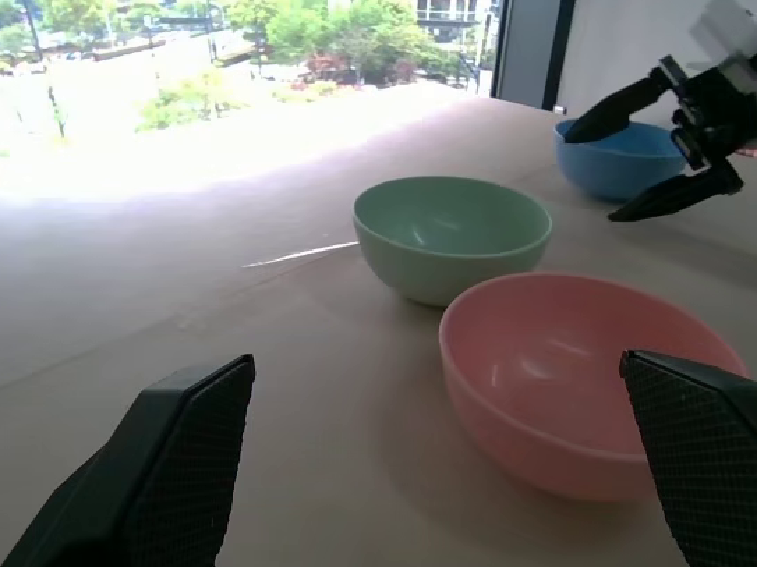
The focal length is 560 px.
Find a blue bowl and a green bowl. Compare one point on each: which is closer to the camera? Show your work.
Blue bowl: at (609, 163), depth ≈ 47.4 cm
Green bowl: at (437, 236), depth ≈ 41.1 cm
Depths: 41.1 < 47.4
Answer: green bowl
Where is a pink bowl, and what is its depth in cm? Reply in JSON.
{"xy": [533, 342], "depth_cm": 30.9}
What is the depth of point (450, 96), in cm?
87.6
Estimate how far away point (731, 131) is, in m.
0.374
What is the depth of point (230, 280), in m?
0.383
